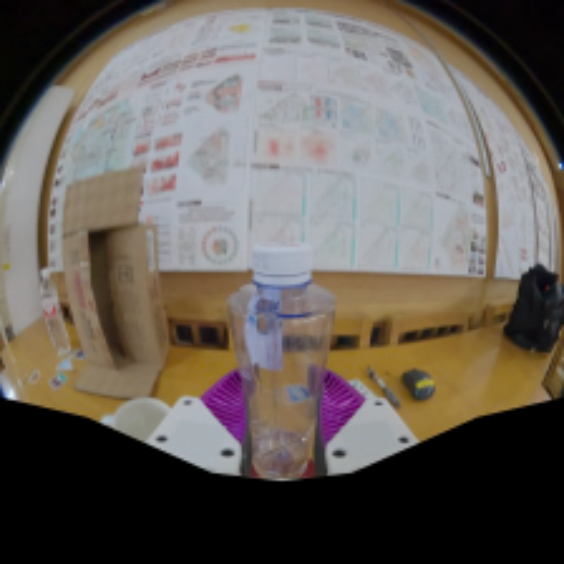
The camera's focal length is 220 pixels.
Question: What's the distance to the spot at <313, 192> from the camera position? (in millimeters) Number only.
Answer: 472

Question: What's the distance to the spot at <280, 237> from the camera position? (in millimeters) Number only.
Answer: 490

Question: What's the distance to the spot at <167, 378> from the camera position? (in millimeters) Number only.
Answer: 373

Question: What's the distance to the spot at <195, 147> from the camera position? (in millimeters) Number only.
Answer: 429

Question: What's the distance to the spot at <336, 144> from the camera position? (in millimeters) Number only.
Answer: 446

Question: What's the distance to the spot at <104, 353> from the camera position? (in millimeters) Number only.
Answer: 324

